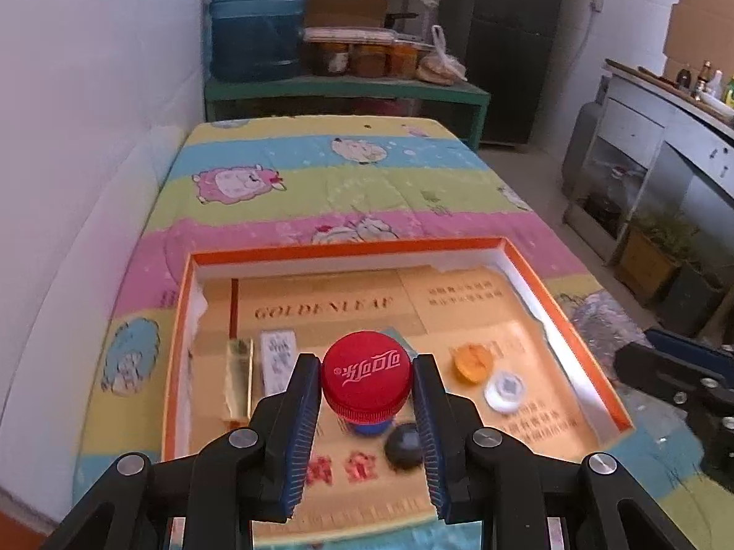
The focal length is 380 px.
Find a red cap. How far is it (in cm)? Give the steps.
Pixel: (367, 368)
Edge pixels: (366, 331), (366, 424)
Size in the image = 424 - 331 = 93 px
True size: about 3.1 cm
Depth = focal length * true size / size in the image = 380 * 3.1 / 93 = 12.7 cm
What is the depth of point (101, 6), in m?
0.223
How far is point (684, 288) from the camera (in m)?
0.975
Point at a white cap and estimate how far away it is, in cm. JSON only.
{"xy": [504, 390], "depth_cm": 24.8}
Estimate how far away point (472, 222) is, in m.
0.449
